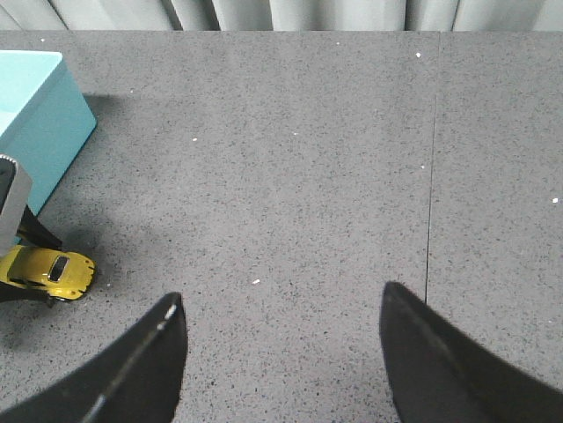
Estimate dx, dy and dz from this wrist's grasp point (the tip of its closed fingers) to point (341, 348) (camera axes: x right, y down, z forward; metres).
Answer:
(0.049, 0.090, 0.245)

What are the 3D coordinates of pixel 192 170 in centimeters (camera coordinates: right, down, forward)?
(-10.0, -3.6, 50.2)

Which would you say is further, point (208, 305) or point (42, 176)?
point (42, 176)

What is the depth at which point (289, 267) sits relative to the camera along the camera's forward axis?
0.41m

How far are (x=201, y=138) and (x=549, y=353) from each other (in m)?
0.41

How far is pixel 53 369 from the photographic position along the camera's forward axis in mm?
390

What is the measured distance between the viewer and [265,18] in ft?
2.18

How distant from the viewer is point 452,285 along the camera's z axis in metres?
0.38

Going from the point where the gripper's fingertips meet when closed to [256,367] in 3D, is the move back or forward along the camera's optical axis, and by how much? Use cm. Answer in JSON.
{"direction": "forward", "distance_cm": 24.7}

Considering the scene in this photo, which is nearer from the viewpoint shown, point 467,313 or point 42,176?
point 467,313

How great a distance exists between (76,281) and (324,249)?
237 millimetres

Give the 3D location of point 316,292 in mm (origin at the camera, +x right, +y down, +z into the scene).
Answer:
(34, 82, 393)

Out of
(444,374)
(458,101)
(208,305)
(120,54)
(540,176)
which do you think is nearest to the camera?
(444,374)

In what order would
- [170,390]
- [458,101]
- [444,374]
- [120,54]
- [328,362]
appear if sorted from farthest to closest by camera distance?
[120,54]
[458,101]
[328,362]
[170,390]
[444,374]

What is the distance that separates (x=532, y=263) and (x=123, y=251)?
1.273 ft

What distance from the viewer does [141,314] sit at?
1.337ft

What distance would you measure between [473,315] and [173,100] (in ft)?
1.43

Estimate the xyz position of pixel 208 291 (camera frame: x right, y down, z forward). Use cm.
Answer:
(-6.6, 8.5, 41.0)

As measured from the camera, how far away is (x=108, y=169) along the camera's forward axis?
523mm

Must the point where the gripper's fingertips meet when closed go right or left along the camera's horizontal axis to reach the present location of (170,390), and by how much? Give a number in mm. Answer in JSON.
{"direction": "left", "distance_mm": 27}

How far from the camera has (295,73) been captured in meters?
0.57

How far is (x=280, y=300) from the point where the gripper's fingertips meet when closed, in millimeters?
284

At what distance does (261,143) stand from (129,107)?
0.663 ft

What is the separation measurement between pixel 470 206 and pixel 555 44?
0.27m

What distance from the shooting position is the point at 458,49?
0.55 meters

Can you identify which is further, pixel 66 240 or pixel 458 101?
pixel 458 101

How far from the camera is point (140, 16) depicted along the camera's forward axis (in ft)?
2.21
